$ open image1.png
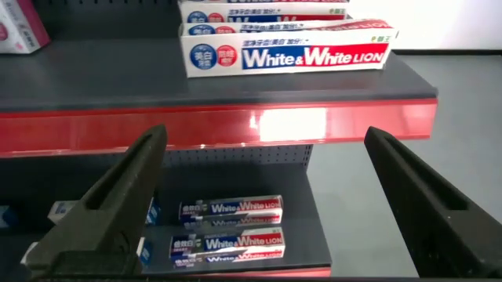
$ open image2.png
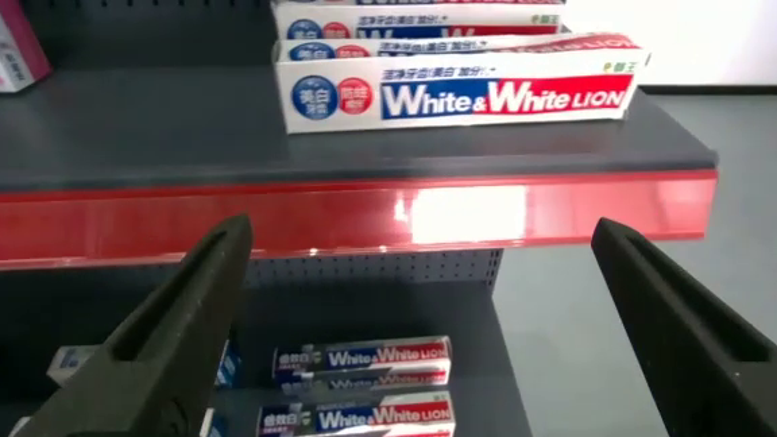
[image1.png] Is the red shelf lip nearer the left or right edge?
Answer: Left
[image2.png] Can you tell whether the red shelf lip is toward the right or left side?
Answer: Left
